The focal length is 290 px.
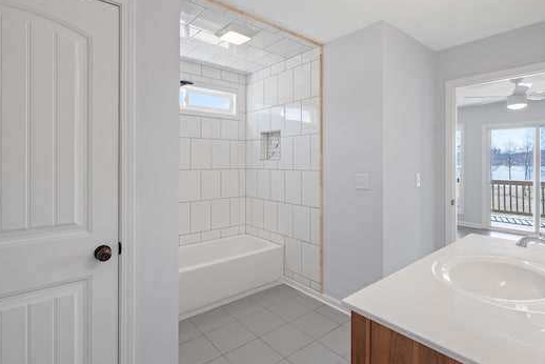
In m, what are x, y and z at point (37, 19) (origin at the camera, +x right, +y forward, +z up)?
(-0.93, 1.12, 0.64)

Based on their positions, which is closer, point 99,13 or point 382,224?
point 99,13

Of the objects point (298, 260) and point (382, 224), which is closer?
point (382, 224)

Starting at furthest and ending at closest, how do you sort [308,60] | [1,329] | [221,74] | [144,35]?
[221,74] → [308,60] → [144,35] → [1,329]

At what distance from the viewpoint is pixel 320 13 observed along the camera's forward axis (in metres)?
2.09

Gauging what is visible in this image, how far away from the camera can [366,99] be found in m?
2.29

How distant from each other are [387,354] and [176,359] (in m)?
1.15

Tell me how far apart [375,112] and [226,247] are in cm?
230

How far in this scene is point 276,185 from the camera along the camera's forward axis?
10.7 ft

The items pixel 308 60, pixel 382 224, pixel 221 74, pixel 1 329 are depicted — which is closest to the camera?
pixel 1 329

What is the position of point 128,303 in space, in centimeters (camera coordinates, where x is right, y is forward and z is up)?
(-65, 135, -55)

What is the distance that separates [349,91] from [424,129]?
2.85ft

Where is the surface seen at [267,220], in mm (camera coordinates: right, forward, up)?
(-50, 3393, -445)

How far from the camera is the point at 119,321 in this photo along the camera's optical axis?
1346mm

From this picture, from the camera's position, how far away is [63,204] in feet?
3.97

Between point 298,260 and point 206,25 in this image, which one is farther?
point 298,260

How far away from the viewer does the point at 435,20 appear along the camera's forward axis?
2.17m

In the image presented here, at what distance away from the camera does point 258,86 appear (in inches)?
136

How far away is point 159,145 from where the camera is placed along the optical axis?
144cm

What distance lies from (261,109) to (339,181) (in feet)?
4.71

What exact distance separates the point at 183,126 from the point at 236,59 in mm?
938

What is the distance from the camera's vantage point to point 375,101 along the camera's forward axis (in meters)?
2.24

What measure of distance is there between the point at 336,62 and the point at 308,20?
0.48 m
